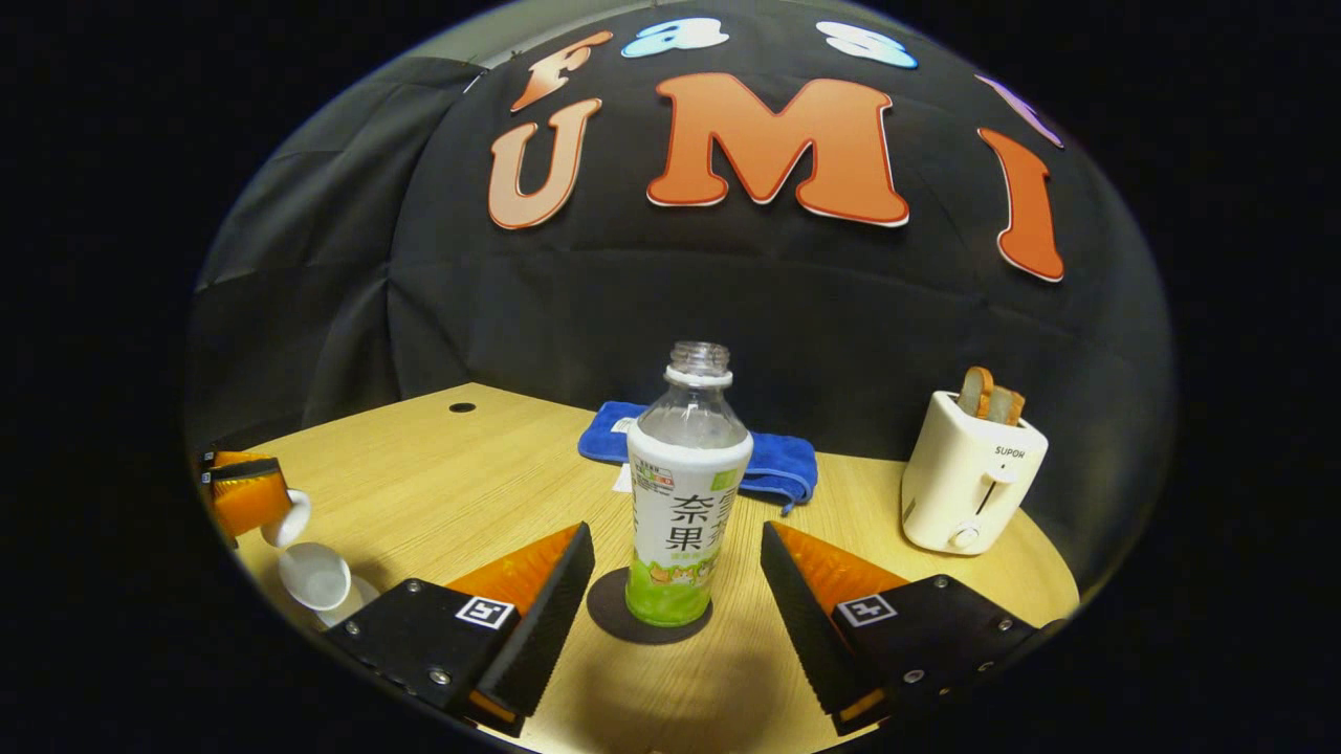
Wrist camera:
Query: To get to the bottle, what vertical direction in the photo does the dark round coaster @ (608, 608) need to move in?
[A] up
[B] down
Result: [A] up
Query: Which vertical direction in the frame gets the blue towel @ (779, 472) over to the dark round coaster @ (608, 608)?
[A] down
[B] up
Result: [A] down
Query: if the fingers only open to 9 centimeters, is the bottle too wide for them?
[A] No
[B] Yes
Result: [A] No
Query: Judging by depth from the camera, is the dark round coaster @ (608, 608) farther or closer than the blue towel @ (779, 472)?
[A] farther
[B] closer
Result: [B] closer
